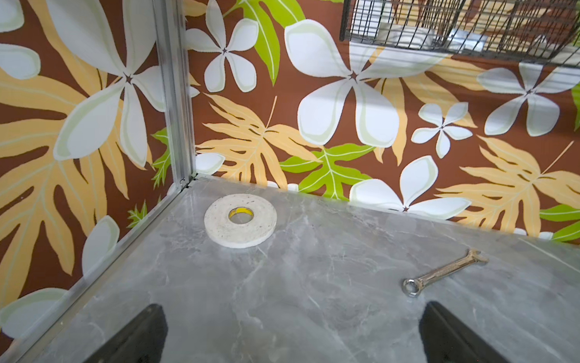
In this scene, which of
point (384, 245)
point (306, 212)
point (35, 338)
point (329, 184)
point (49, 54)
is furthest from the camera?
point (329, 184)

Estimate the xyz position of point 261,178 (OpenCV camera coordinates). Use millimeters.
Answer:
(-61, -7, 569)

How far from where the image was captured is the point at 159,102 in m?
0.472

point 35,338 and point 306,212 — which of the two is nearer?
point 35,338

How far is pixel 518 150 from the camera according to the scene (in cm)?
45.1

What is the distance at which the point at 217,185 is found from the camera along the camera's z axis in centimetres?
51.8

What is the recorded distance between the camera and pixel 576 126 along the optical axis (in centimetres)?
41.7

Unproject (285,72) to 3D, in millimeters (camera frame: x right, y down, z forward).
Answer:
(-8, -181, 457)

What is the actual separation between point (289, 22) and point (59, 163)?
36.7cm

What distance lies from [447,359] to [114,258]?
18.08 inches

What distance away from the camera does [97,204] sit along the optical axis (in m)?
0.376

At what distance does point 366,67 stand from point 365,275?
309 mm

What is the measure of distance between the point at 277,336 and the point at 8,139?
32.8 cm

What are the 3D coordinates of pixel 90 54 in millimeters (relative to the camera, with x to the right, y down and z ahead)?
(-248, -148, 320)

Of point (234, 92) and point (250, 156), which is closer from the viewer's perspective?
point (234, 92)

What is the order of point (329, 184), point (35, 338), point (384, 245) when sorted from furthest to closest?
point (329, 184), point (384, 245), point (35, 338)

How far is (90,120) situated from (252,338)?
32.4cm

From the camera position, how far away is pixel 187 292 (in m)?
0.327

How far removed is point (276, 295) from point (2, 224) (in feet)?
0.970

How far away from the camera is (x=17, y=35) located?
0.243 metres

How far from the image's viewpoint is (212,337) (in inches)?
11.28

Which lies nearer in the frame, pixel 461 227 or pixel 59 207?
pixel 59 207

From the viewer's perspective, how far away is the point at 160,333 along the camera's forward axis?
0.096 metres
